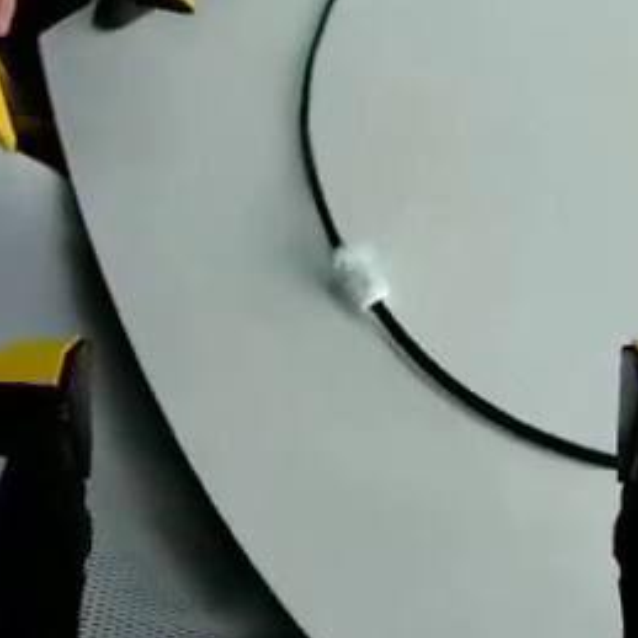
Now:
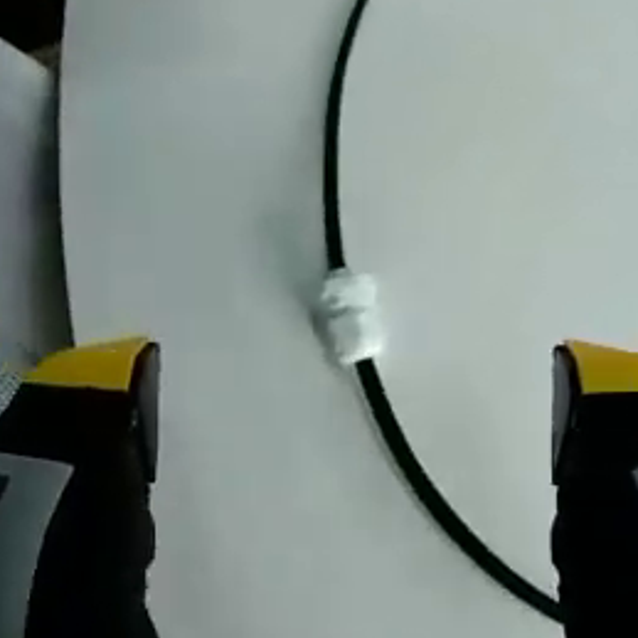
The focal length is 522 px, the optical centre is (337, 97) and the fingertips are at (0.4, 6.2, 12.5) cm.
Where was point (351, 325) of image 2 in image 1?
[359, 279]
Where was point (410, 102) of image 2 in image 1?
[362, 129]
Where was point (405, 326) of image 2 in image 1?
[399, 276]
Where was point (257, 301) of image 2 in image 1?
[284, 288]
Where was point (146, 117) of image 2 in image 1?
[157, 186]
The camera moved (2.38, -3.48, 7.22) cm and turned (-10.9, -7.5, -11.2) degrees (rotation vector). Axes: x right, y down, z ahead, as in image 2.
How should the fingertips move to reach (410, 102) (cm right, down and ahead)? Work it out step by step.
Match in image 1: (362, 129)
Lens distortion: small
Without the rotation = (362, 129) rotated by (10.9, 7.5, 11.2) degrees = (434, 41)
Disparity in y = 41 - 102 = -61 px
Pixels from centre = 41 - 97 = -56 px
Depth = (focal length * move down - pixels from centre * move ahead) / disparity = (522 * (-3.48) - (-56) * 7.22) / (-61) = (-1816.56 - (-404.32)) / (-61) = -1412.24 / (-61) = 23.2 cm
Right of the camera = (x - centre x) * depth / focal length = (410 - 337) * 23.2 / 522 = 3.2 cm
Down from the camera = (y - centre y) * depth / focal length = (102 - 97) * 23.2 / 522 = 0.2 cm
From the fingertips = (right, down, depth) - fingertips = (3.2, 0.2, 23.2) - (0.4, 6.2, 12.5) = (2.8, -6.0, 10.7) cm
Between the fingers? no
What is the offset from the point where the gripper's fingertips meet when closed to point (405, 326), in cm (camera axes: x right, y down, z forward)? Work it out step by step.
Match in image 1: (399, 276)
Lens distortion: large, but it has little effect on this depth
Without the rotation = (399, 276) rotated by (10.9, 7.5, 11.2) degrees = (439, 188)
Disparity in y = 188 - 326 = -138 px
Pixels from centre = 188 - 97 = 91 px
Depth = (focal length * move down - pixels from centre * move ahead) / disparity = (522 * (-3.48) - 91 * 7.22) / (-138) = (-1816.56 - 657.02) / (-138) = -2473.58 / (-138) = 17.9 cm
Right of the camera ~ 2.5 cm
Down from the camera ~ 8.5 cm
From the fingertips = (right, down, depth) - fingertips = (2.5, 8.5, 17.9) - (0.4, 6.2, 12.5) = (2.1, 2.3, 5.4) cm
Between the fingers? no
